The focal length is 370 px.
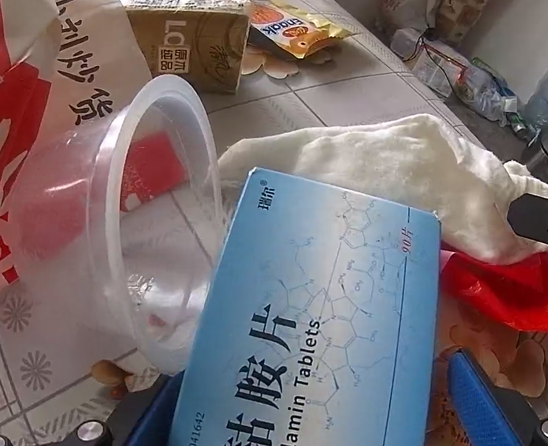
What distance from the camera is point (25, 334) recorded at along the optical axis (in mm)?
119

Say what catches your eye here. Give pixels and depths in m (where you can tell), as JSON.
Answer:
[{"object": "brown carton", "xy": [195, 42], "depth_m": 0.176}, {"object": "blue tablet box", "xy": [310, 358], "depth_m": 0.093}, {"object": "snack packet", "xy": [297, 31], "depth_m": 0.251}, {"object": "clear plastic tub", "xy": [152, 212]}]

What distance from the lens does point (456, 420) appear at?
0.405 feet

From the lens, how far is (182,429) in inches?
3.21

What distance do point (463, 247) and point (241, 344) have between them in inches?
3.97

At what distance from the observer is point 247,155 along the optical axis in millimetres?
163

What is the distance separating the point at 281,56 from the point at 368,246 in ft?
0.594

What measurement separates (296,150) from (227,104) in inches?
2.72

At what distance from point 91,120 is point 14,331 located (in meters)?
0.093

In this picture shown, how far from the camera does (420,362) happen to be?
9.4cm

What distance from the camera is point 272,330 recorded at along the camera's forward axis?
0.319ft

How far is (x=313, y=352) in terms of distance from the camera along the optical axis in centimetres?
9.4

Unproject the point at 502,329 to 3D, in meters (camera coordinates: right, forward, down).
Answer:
(0.110, 0.151, 0.050)

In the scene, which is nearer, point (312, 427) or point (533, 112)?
point (312, 427)

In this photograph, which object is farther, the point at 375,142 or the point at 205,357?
the point at 375,142

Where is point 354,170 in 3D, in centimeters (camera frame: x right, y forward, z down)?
(3.3, 15.3, -2.2)

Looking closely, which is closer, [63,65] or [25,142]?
[25,142]

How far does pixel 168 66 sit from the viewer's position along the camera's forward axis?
0.185m
